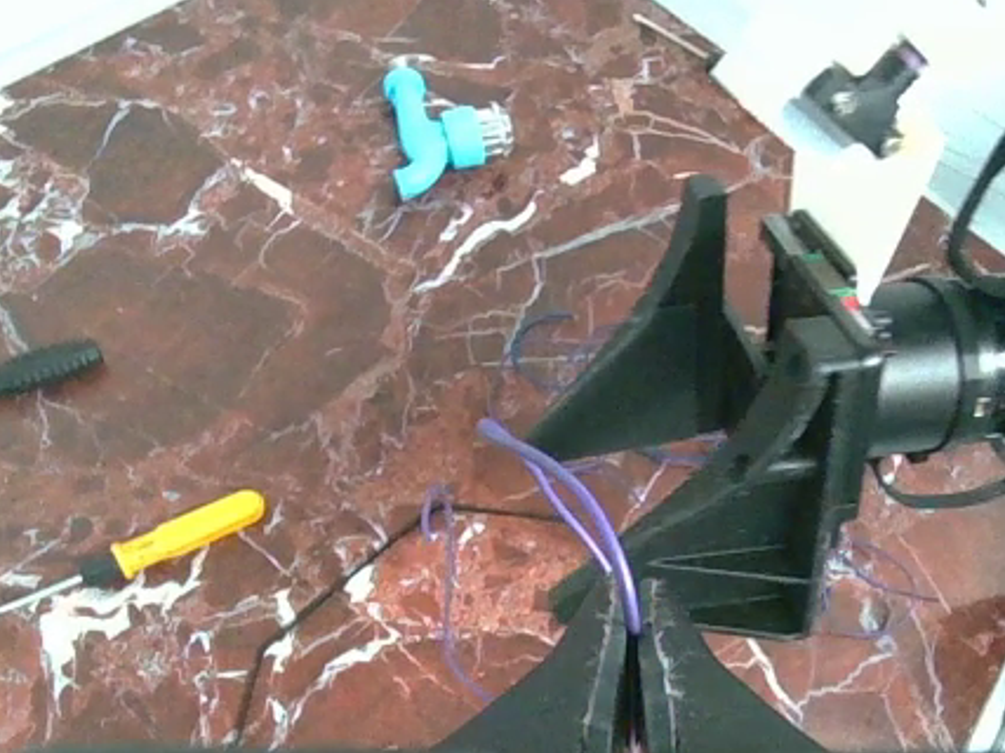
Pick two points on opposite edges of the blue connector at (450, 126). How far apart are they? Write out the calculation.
Actual size ≈ 7.4 cm
Edges: (397, 133), (509, 119)
Size in pixels = sqrt((509 - 397)^2 + (133 - 119)^2) = 113 px
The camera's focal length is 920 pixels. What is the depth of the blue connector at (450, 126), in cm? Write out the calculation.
Distance = focal length * actual size / size in pixels = 920 * 7.4 / 113 = 60.2 cm
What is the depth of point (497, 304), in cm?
58.1
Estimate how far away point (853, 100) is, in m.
0.233
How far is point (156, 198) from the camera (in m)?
0.550
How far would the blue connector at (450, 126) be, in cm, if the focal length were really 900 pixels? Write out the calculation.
Distance = focal length * actual size / size in pixels = 900 * 7.4 / 113 = 58.9 cm
